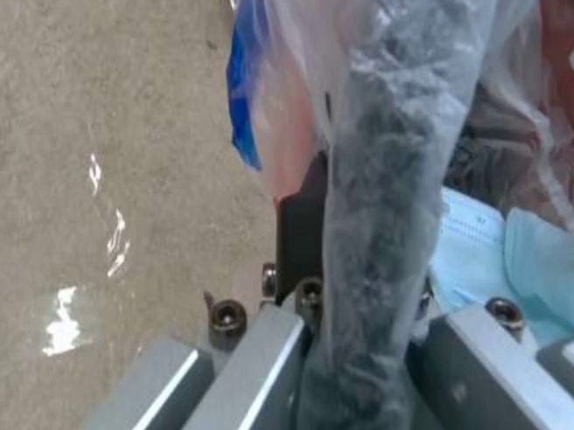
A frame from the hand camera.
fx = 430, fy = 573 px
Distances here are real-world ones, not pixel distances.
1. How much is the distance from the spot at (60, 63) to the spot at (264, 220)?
9.5in
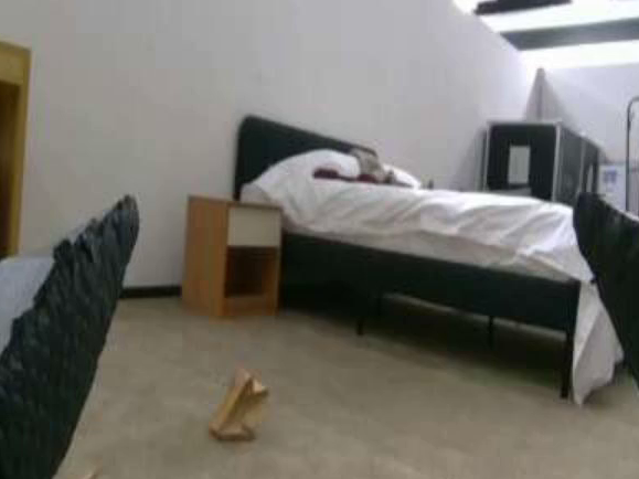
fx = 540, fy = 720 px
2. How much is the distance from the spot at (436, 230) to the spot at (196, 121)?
56.3in
